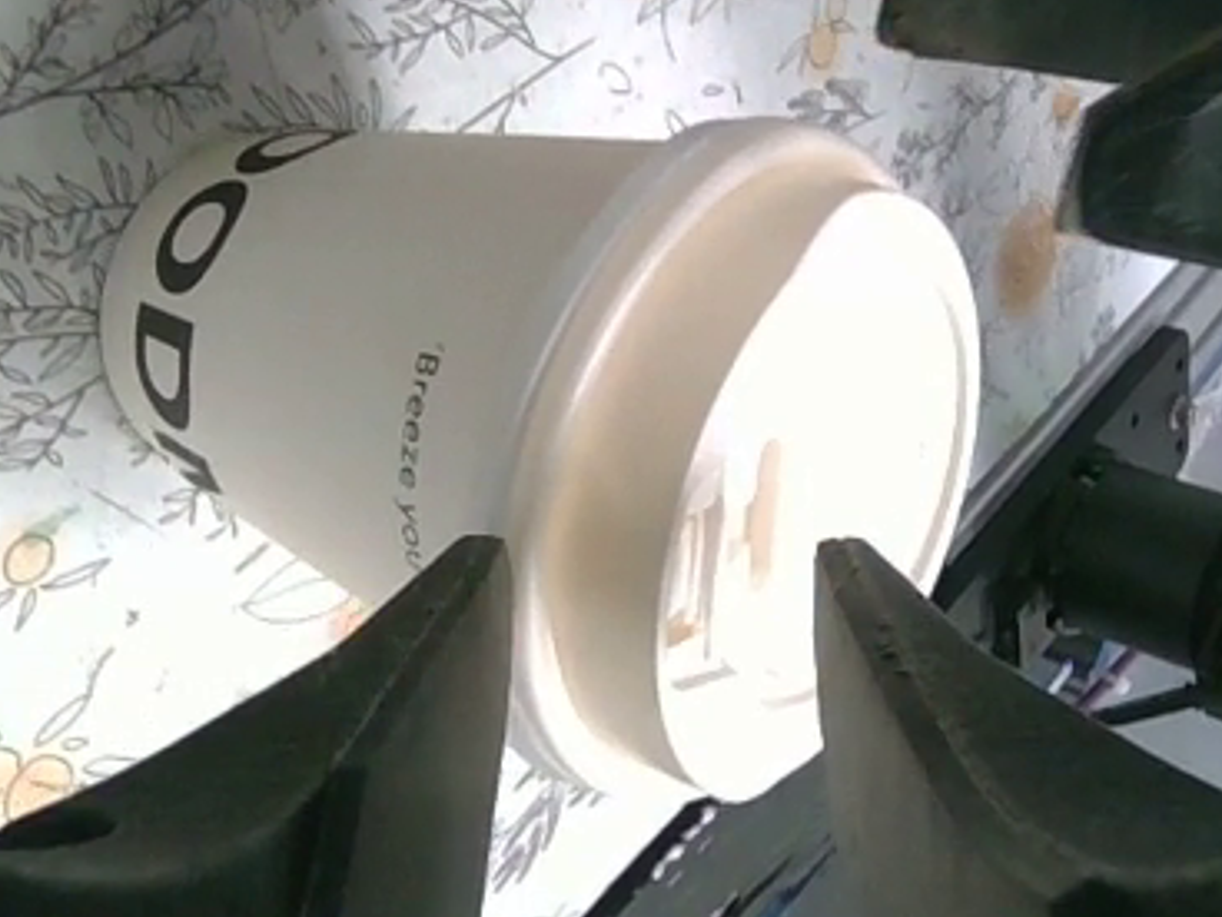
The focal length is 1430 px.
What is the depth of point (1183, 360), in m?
0.575
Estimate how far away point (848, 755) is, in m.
0.117
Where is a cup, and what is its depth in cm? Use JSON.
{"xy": [606, 350], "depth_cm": 15.3}
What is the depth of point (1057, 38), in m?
0.214
